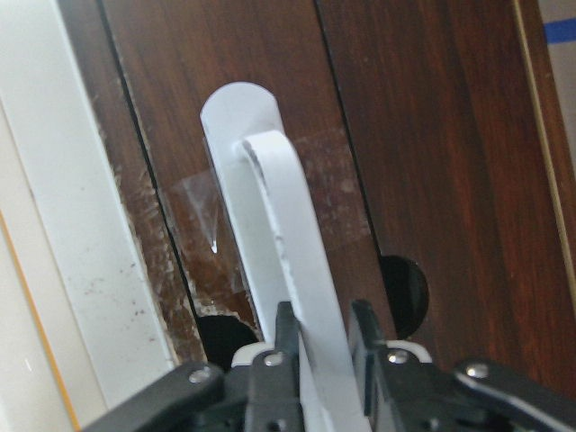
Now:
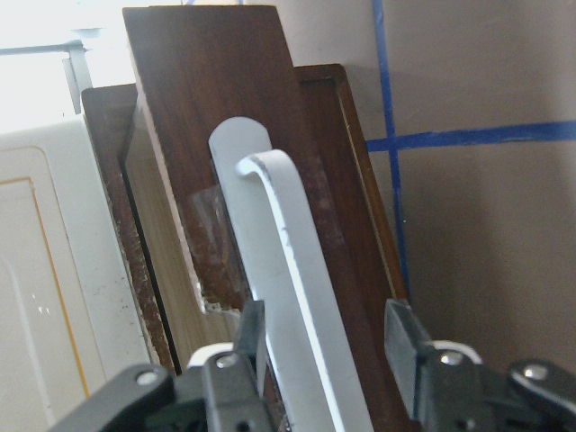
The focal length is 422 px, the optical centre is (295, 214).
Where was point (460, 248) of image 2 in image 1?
out of view
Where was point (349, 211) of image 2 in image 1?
[511, 147]
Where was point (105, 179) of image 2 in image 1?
[92, 90]
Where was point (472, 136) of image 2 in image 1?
out of view
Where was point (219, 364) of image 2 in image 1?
on the gripper
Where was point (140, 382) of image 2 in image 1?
on the gripper
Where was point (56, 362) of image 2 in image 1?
[29, 403]
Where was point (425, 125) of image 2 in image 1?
out of view
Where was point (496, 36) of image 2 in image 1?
out of view
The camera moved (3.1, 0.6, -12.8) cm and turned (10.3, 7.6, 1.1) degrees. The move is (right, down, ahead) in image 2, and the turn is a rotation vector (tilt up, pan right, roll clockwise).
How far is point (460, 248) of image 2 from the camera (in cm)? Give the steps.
In image 1: out of view, so can't triangulate
Depth by eye ~ 29.5 cm
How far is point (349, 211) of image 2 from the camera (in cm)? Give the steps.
In image 1: (511, 147)
Lens distortion: small
With the camera's turn undone = (511, 147) rotated by (-10.3, -7.6, -1.1) degrees = (442, 222)
Parallax in x = 442 - 349 = 93 px
Pixels from centre = 442 - 295 = 147 px
Depth = (focal length * move right - pixels from centre * move ahead) / parallax = (422 * 3.1 - 147 * (-12.8)) / 93 = (1308.2 - (-1881.6)) / 93 = 3189.8 / 93 = 34.3 cm
